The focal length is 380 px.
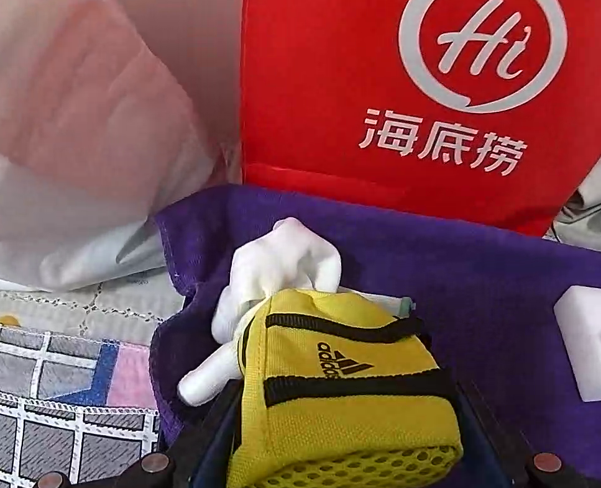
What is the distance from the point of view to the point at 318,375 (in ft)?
0.320

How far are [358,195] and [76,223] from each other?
16.3 centimetres

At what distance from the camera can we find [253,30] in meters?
0.160

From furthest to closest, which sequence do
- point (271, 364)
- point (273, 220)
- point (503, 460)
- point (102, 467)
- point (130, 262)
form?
1. point (273, 220)
2. point (130, 262)
3. point (102, 467)
4. point (271, 364)
5. point (503, 460)

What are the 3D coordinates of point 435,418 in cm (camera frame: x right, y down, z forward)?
(3.4, 4.4, 8.5)

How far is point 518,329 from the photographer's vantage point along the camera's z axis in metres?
0.222

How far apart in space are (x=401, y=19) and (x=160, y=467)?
18.4 cm

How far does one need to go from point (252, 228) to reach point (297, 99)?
0.264 ft

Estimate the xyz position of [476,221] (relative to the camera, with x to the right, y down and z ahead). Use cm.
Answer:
(11.8, -1.8, 23.9)

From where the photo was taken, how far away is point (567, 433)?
6.88 inches

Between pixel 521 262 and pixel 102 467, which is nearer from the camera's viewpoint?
pixel 102 467

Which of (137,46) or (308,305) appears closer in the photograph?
(308,305)

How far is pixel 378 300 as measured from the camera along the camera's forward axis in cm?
21.7

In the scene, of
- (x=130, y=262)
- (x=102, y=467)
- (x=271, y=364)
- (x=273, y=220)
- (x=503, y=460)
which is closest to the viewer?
(x=503, y=460)

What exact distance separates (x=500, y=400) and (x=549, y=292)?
9.9 cm

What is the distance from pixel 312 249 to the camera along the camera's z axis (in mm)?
189

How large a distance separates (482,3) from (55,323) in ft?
0.936

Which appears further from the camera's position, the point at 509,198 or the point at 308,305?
the point at 509,198

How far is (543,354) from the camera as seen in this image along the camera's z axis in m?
0.210

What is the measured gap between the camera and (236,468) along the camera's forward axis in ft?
0.266

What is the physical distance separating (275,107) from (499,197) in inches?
5.87

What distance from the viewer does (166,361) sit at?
0.152 meters

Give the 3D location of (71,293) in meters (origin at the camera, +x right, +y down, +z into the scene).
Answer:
(-0.149, 0.027, 0.213)
